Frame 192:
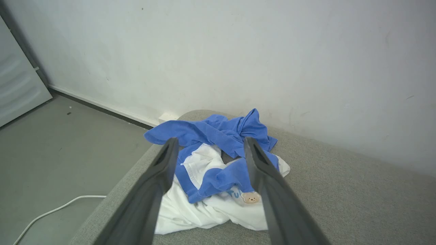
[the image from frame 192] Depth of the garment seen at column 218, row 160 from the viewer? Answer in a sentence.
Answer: Looking through the camera, the garment seen at column 218, row 160 is about 0.316 meters away.
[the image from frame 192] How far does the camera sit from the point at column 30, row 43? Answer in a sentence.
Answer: The distance from the camera to the point at column 30, row 43 is 0.970 meters.
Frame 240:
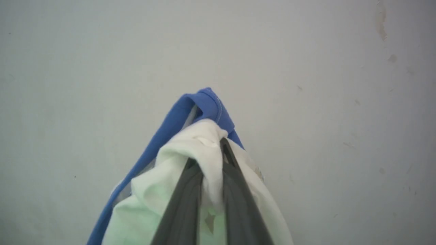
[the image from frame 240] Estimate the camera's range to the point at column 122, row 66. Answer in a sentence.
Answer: The distance from the camera to the point at column 122, row 66 comes out to 0.408 meters.
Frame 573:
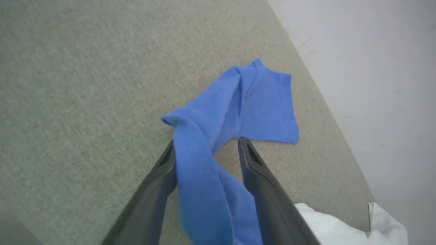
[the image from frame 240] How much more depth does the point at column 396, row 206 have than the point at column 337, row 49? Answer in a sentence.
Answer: The depth of the point at column 396, row 206 exceeds that of the point at column 337, row 49 by 0.050 meters.
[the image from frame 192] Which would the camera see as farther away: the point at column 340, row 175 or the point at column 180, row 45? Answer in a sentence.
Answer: Between the point at column 340, row 175 and the point at column 180, row 45, the more distant from the lens is the point at column 180, row 45.
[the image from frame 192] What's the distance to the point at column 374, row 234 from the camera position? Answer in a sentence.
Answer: The depth of the point at column 374, row 234 is 0.249 meters.
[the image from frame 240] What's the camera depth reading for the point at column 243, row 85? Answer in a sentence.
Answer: The range from the camera to the point at column 243, row 85 is 0.377 meters.
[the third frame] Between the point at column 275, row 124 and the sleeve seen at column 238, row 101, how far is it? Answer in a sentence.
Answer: The vector from the sleeve seen at column 238, row 101 to the point at column 275, row 124 has a length of 0.065 meters.
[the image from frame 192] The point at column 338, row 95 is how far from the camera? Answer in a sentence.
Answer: The point at column 338, row 95 has a depth from the camera of 0.443 meters.
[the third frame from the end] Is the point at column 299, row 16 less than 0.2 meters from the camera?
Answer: No
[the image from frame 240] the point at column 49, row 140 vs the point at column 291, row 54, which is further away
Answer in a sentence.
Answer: Seen from the camera, of the point at column 49, row 140 and the point at column 291, row 54 the further one is the point at column 49, row 140.
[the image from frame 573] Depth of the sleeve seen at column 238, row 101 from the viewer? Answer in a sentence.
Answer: The sleeve seen at column 238, row 101 appears at a camera distance of 0.195 meters.
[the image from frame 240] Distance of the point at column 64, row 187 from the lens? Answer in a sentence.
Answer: The point at column 64, row 187 appears at a camera distance of 0.566 meters.
